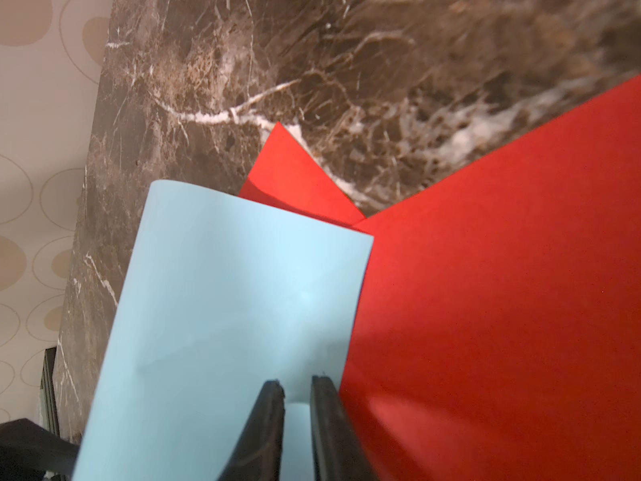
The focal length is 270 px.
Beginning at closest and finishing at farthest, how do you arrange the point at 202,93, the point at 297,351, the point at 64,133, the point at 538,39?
the point at 538,39 < the point at 297,351 < the point at 202,93 < the point at 64,133

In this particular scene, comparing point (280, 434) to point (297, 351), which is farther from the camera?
point (297, 351)

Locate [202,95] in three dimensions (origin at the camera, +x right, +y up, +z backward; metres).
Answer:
(-0.072, 0.082, -0.157)

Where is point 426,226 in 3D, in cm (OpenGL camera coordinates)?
(2.9, 0.4, -7.9)

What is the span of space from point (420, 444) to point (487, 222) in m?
0.057

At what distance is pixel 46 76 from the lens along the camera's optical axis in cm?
31.5

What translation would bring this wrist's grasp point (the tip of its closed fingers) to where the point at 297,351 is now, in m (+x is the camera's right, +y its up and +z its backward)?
(0.000, 0.013, -0.002)

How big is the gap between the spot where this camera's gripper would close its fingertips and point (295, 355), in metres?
0.012

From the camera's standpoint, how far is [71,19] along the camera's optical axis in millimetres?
310

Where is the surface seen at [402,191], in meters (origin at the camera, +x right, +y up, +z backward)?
(0.025, 0.014, -0.085)

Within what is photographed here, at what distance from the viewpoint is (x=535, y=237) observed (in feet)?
0.213

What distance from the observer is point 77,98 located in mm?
345

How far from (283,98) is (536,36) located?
84 mm

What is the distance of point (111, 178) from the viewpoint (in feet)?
0.857

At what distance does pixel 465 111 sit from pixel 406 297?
5.0 centimetres

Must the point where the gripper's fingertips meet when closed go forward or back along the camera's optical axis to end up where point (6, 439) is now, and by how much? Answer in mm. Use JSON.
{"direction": "forward", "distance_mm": 25}

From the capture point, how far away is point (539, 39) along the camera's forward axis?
6.8cm

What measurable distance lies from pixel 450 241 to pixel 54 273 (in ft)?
1.967

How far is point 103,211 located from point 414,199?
0.328 meters

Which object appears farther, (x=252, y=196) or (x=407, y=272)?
(x=252, y=196)

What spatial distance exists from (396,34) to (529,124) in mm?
48

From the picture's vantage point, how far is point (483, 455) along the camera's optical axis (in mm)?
67

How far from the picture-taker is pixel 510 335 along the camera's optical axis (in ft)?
0.216

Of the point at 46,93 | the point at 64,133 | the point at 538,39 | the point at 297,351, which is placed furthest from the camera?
the point at 64,133

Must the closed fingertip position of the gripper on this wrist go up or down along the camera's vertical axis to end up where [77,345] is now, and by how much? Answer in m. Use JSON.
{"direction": "down", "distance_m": 0.078}

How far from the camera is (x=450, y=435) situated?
71 mm

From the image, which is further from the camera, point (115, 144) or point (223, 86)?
point (115, 144)
